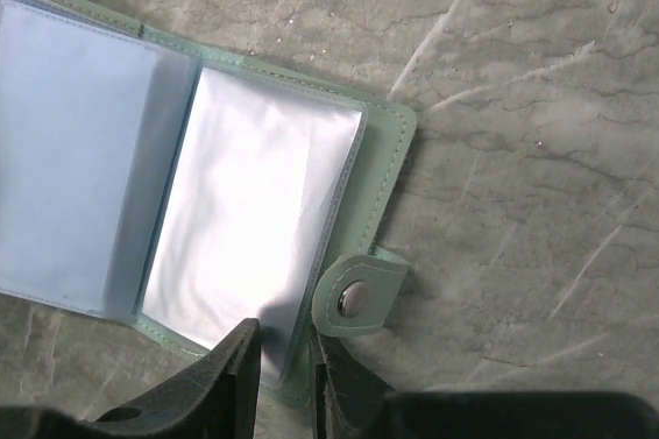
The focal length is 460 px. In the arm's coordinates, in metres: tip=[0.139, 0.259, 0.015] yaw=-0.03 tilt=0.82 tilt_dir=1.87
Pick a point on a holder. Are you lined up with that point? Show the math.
Holder: at (154, 210)
Going straight down, the gripper lands at: (292, 327)
Gap right in the picture ≈ -0.050 m
Gap up in the picture ≈ 0.039 m
Picture right, in the arm's axes = (cos(yaw), sin(yaw)) = (cos(-0.03), sin(-0.03)) = (1.000, -0.030)
Picture up, in the arm's axes = (-sin(yaw), cos(yaw)) = (0.030, 1.000)
Move = gap right * picture right + gap up * picture up = -0.050 * (1.000, -0.030) + 0.039 * (0.030, 1.000) = (-0.049, 0.041) m
Goal = tip + move = (0.139, 0.259) + (-0.049, 0.041) = (0.090, 0.300) m
Length of the move = sqrt((-0.049)^2 + 0.041^2) = 0.064 m
Lined up (within 0.02 m)? 0.064 >= 0.02, so no
